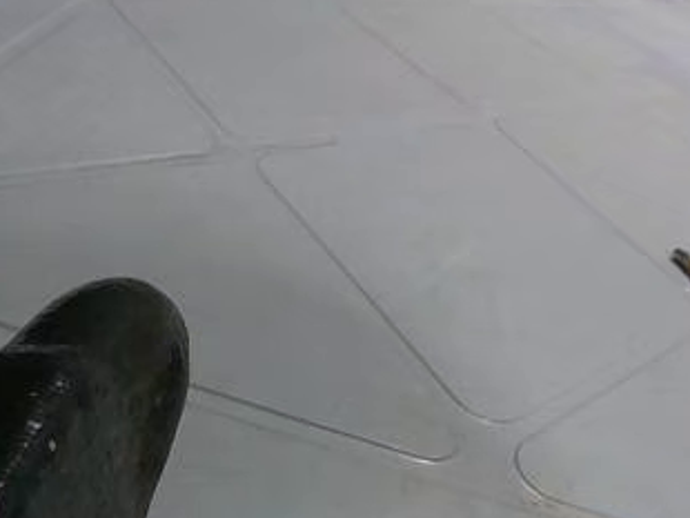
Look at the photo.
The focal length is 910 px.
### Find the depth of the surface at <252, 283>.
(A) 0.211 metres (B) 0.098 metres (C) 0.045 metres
(A)

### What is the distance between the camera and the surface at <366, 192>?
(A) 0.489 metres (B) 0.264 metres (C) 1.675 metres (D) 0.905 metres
(B)

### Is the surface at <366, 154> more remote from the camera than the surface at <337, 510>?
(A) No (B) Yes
(B)

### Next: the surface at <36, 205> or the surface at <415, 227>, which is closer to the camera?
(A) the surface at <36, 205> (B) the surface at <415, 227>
(A)

